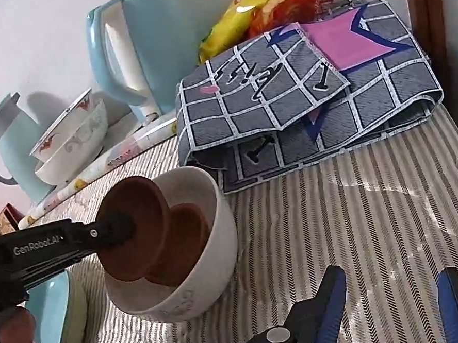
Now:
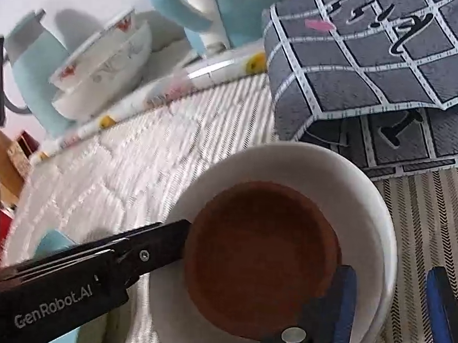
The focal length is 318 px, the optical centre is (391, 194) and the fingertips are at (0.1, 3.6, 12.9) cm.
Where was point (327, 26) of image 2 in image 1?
[214, 88]
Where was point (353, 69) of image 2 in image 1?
[223, 116]
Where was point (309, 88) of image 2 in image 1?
[191, 133]
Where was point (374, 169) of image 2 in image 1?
[243, 181]
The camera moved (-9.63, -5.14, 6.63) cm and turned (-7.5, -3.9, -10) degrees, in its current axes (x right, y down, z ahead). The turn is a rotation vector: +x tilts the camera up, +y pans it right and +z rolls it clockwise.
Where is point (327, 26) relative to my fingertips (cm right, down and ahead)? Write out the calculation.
Match in image 1: (214, 88)
Lens distortion: too large to triangulate
Depth by eye ≈ 21.5 cm
Right of the camera ≈ -4.9 cm
Down from the camera ≈ -12.9 cm
From the fingertips = (right, down, depth) - fingertips = (-4.9, -12.9, 21.5) - (0.1, 3.6, 12.9) = (-5.0, -16.5, 8.6) cm
Is that point where the fingertips would close? no
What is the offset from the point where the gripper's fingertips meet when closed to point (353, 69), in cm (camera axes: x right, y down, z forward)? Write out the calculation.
Match in image 1: (223, 116)
Lens distortion: too large to triangulate
Depth by eye ≈ 18.7 cm
Right of the camera ≈ -2.4 cm
Down from the camera ≈ -7.8 cm
From the fingertips = (right, down, depth) - fingertips = (-2.4, -7.8, 18.7) - (0.1, 3.6, 12.9) = (-2.5, -11.4, 5.8) cm
Is that point where the fingertips would close? no
